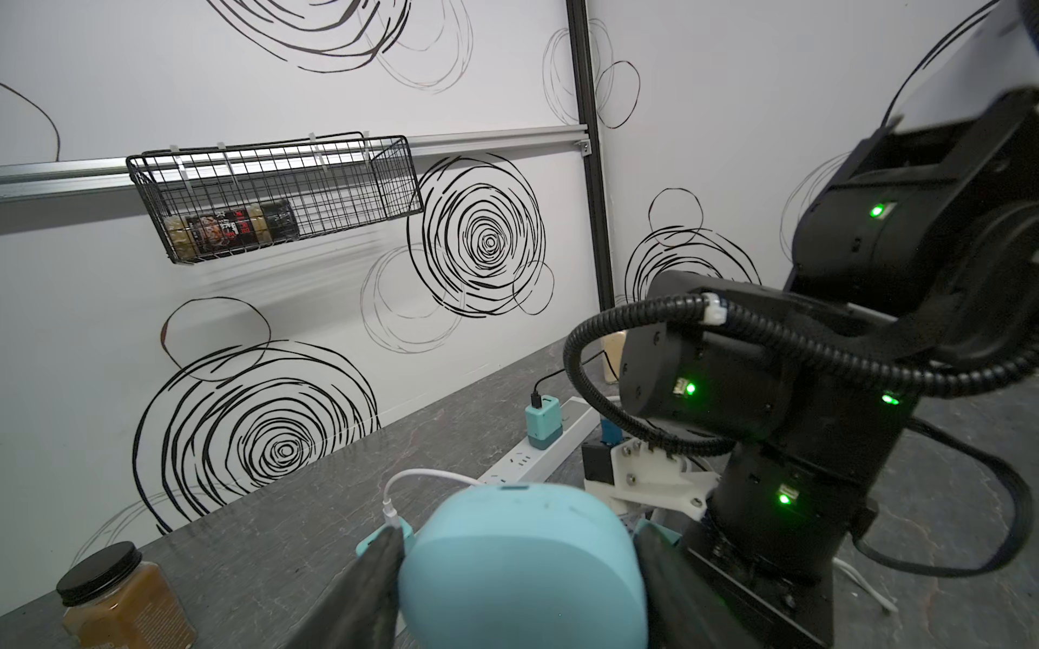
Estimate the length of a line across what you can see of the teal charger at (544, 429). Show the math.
Real span ≈ 5.5 cm
Opposite edges: (541, 397), (546, 447)
Span in the image = √((546 - 541)² + (447 - 397)²) = 50 px
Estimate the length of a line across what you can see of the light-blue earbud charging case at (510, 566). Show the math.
Real span ≈ 4.9 cm
Opposite edges: (401, 566), (638, 566)
Span in the image = 638 - 401 = 237 px
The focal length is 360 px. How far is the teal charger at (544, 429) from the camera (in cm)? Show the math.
Depth = focal length × real span / span in the image = 360 × 5.5 / 50 = 39.6 cm
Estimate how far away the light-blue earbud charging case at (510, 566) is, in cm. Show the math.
Depth = focal length × real span / span in the image = 360 × 4.9 / 237 = 7.4 cm
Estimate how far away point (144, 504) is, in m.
0.492
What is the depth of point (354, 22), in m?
0.561
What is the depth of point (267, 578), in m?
0.375
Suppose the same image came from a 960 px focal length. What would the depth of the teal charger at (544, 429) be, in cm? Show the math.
Depth = focal length × real span / span in the image = 960 × 5.5 / 50 = 105.6 cm
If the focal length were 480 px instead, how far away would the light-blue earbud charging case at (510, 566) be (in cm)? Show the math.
Depth = focal length × real span / span in the image = 480 × 4.9 / 237 = 9.9 cm
